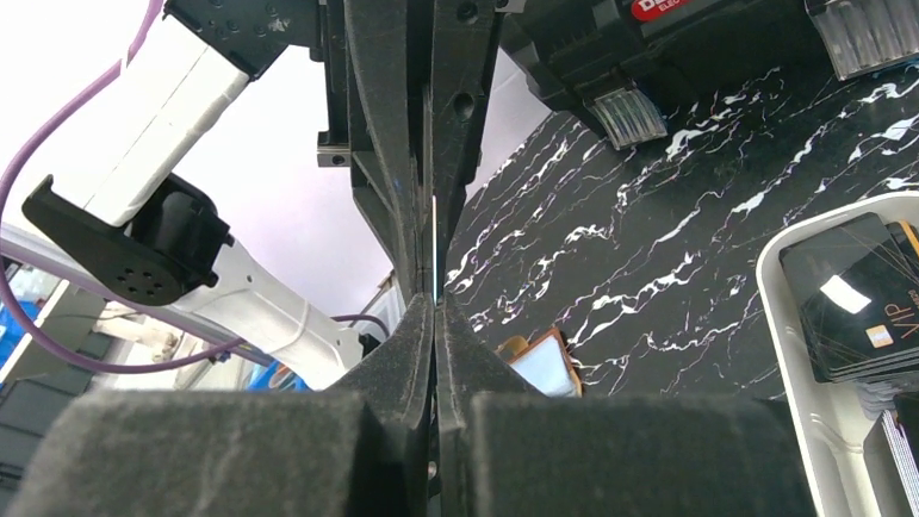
The left/right gap between the gripper fingers and the white tray at (832, 424) measures 23.6 centimeters right.
The remaining forward travel before the fingers are even with the white tray at (832, 424) is 2.5 centimeters.
